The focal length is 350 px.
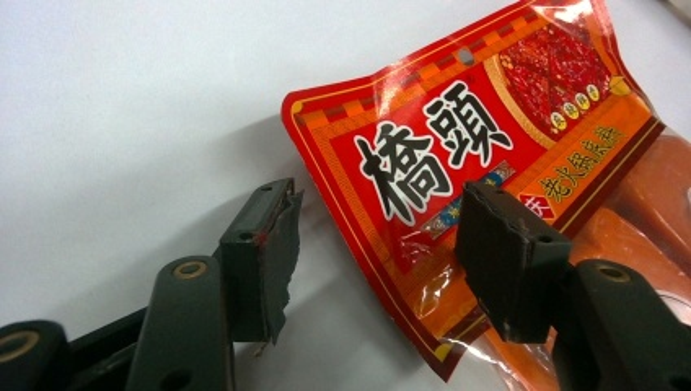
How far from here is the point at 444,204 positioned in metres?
0.117

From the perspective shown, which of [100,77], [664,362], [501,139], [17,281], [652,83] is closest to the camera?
[664,362]

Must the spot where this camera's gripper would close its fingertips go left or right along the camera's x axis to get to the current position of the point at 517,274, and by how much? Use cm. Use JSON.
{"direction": "right", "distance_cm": 2.4}

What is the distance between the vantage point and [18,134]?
0.322 feet

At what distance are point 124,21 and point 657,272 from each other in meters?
0.196

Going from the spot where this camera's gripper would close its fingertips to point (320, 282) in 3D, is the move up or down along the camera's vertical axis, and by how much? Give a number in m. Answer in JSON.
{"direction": "down", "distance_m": 0.019}

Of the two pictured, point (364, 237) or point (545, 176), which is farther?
point (545, 176)

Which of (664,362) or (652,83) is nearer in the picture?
(664,362)

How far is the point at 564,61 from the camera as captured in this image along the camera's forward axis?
0.162m

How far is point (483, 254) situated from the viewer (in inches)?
3.32

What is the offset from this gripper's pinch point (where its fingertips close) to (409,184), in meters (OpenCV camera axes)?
(0.011, -0.010, 0.002)

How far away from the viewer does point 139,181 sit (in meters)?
0.102

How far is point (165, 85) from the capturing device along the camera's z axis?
118mm

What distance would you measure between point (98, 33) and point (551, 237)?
0.149m

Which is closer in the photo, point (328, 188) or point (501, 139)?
point (328, 188)

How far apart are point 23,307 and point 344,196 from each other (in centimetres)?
8.2

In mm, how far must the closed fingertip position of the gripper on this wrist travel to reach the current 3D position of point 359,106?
36

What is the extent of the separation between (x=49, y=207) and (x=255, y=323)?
0.222 ft

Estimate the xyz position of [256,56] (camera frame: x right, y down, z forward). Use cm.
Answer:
(-3.3, -5.3, 13.4)

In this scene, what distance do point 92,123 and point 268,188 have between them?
0.061 metres

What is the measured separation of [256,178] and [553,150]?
115 mm

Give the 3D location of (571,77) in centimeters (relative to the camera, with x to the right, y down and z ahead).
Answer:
(10.4, -5.4, 16.0)

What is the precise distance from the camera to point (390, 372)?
99 millimetres

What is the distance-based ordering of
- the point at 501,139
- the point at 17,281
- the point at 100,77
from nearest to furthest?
the point at 17,281, the point at 100,77, the point at 501,139

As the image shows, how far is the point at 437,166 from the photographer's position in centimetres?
12.1

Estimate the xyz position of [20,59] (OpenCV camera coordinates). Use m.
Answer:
(-0.100, -0.042, 0.108)

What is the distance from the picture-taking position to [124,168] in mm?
102
